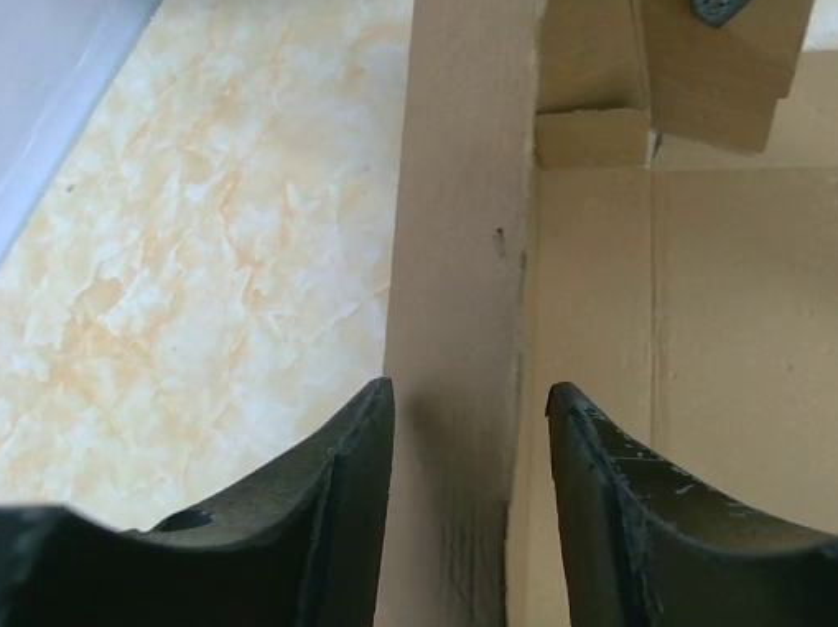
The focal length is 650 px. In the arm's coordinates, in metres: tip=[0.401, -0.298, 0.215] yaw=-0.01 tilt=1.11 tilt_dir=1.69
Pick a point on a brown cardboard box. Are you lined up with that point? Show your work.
Brown cardboard box: at (774, 311)
Spot straight below the gripper: (576, 435)
Error right in the picture ≈ 0.100 m
Error up in the picture ≈ 0.060 m
Picture right, in the arm's axes = (cos(yaw), sin(yaw)) = (cos(-0.01), sin(-0.01)) = (1.000, -0.010)
Picture up, in the arm's axes = (-sin(yaw), cos(yaw)) = (0.010, 1.000)
Move = error right * picture right + error up * picture up = 0.100 * (1.000, -0.010) + 0.060 * (0.010, 1.000) = (0.101, 0.059) m
Goal = tip + move = (0.401, -0.298) + (0.101, 0.059) = (0.502, -0.239) m
Distance to move = sqrt(0.101^2 + 0.059^2) = 0.117 m
Lined up (within 0.02 m)? 0.117 >= 0.02, so no
